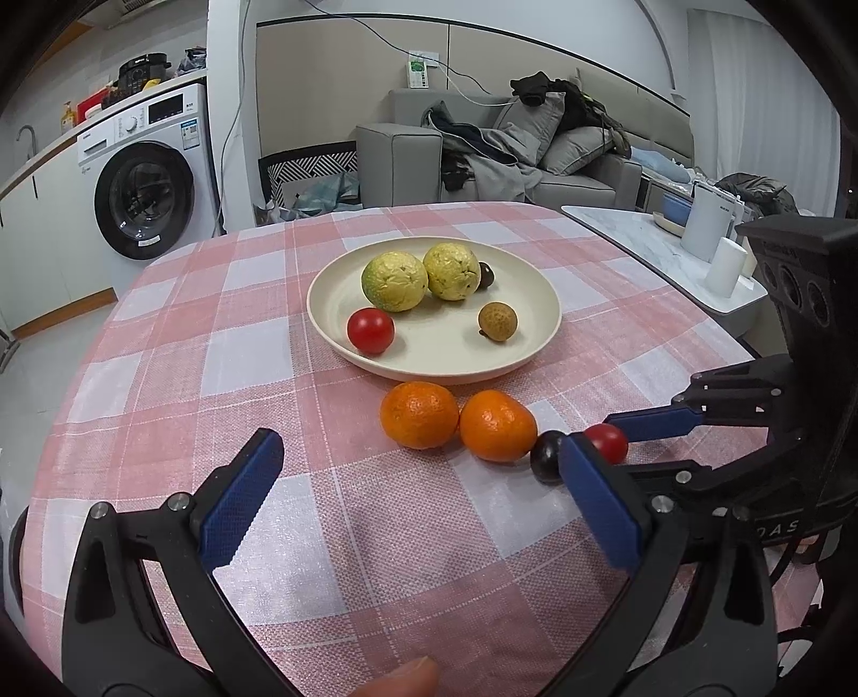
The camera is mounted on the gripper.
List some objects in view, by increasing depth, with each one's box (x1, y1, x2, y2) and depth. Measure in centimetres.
- dark purple grape: [530, 430, 566, 485], 14.5 cm
- red cherry tomato: [347, 308, 395, 355], 20.9 cm
- yellow green passion fruit: [361, 251, 428, 313], 23.0 cm
- cream plate: [307, 237, 561, 384], 23.7 cm
- yellow green passion fruit: [423, 242, 480, 301], 24.5 cm
- gray sofa: [356, 89, 641, 211], 97.8 cm
- gray pillow: [494, 93, 565, 162], 122.7 cm
- gray pillow: [540, 127, 615, 175], 132.0 cm

